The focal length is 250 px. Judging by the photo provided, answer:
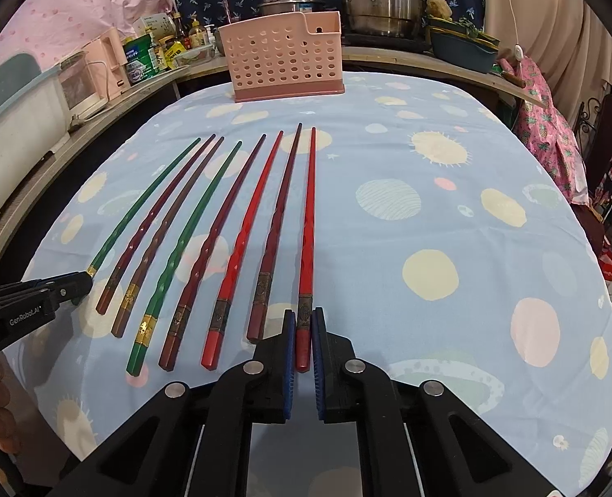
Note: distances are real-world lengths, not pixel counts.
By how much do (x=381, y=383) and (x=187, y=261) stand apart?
0.15 m

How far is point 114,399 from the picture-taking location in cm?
10.0

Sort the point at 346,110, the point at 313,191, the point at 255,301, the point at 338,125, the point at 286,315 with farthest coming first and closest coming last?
the point at 346,110 > the point at 338,125 > the point at 313,191 > the point at 255,301 > the point at 286,315

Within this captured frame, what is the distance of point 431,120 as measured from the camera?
0.27m

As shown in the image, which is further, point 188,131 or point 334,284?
point 188,131

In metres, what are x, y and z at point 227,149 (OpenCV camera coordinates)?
(-0.086, -0.110, 0.255)

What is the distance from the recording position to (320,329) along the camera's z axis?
0.10 m

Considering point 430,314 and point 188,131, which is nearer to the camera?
point 430,314

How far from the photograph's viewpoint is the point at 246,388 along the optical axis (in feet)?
0.20

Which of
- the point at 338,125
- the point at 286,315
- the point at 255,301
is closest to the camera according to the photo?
the point at 286,315

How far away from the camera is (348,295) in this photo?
0.14 meters

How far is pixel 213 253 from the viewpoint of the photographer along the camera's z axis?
6.43 inches

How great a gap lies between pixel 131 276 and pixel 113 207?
0.409 ft

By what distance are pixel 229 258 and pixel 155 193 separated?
137 millimetres

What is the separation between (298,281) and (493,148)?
280 millimetres

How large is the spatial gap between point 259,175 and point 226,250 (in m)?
0.08

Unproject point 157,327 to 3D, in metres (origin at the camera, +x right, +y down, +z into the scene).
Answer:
(-0.091, 0.048, 0.131)

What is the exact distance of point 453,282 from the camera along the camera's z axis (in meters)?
0.13

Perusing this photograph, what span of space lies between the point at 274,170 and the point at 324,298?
0.13 m

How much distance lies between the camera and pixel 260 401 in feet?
0.19

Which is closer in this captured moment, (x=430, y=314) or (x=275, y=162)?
(x=430, y=314)

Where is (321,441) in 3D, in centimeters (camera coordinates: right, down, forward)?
(0.7, 8.6, 8.9)

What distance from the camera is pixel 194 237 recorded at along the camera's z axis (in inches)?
6.90
